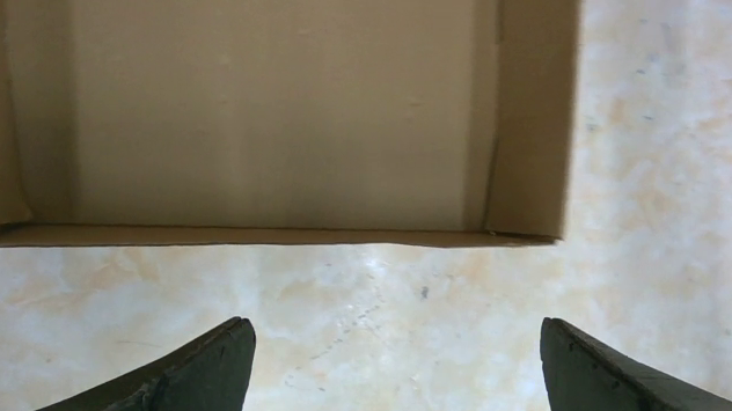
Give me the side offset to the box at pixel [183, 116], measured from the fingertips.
From here, 10.2 centimeters left.
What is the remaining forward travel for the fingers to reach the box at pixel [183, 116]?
About 12.8 centimeters along the axis.
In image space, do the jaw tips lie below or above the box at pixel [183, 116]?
The jaw tips appear below the box at pixel [183, 116] in the image.
